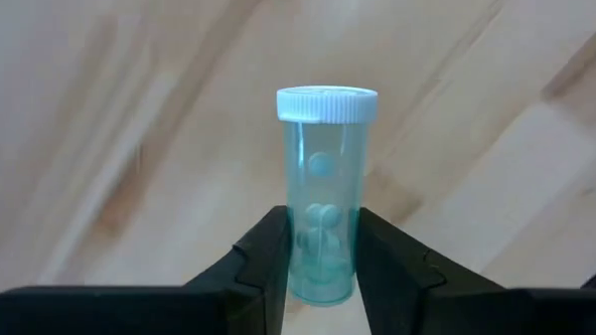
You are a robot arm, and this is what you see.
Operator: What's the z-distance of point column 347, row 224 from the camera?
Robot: 9.5 cm
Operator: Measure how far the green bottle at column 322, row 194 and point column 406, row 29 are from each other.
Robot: 9.0 cm
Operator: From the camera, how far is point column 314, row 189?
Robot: 9.2 cm
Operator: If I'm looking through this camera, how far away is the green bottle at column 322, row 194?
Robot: 9.2 cm
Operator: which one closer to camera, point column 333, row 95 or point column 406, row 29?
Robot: Point column 333, row 95
